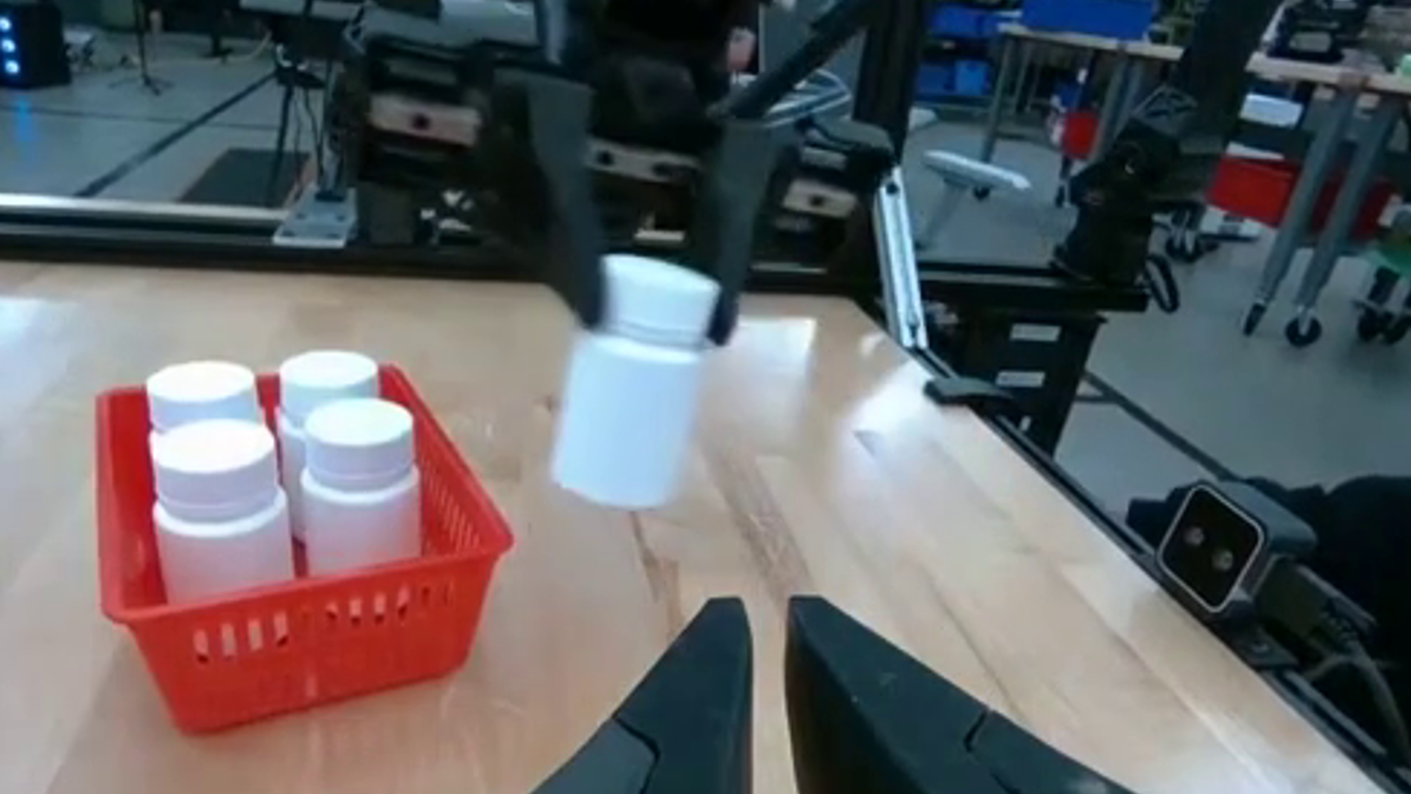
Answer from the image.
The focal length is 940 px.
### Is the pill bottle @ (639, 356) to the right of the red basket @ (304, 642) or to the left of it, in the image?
right

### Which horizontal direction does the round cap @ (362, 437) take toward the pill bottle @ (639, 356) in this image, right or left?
right

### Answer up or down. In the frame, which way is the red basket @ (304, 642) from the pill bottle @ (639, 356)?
down

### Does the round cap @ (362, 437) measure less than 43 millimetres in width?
yes

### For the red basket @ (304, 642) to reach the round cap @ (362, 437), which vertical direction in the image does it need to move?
up

